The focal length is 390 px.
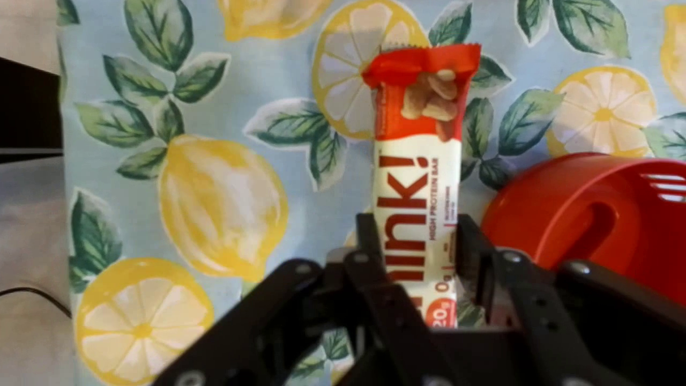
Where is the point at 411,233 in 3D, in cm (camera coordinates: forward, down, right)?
(15.1, 1.5, 2.6)

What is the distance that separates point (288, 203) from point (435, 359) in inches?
6.53

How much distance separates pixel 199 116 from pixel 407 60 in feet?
0.413

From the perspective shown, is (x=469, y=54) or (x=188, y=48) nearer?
(x=469, y=54)

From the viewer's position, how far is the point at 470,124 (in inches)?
9.53

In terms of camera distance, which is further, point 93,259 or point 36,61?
point 36,61

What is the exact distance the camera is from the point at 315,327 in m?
0.119

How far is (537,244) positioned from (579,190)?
3.1cm

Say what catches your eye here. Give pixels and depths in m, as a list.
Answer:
- round red lid [557,214]: 0.179 m

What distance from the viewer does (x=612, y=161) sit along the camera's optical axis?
0.196 m

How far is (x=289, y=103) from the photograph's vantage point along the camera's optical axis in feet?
0.737

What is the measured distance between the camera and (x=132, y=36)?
21.1cm

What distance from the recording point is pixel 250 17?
0.217 metres

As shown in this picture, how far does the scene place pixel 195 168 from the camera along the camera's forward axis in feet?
0.728

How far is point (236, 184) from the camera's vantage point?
22.6 cm

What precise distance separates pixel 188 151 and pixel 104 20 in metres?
0.080

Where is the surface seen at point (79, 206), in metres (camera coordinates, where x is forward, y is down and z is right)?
(0.217, 0.007, -0.147)

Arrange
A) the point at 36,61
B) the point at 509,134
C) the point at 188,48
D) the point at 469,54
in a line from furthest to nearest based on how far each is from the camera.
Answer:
the point at 36,61 > the point at 509,134 > the point at 188,48 > the point at 469,54
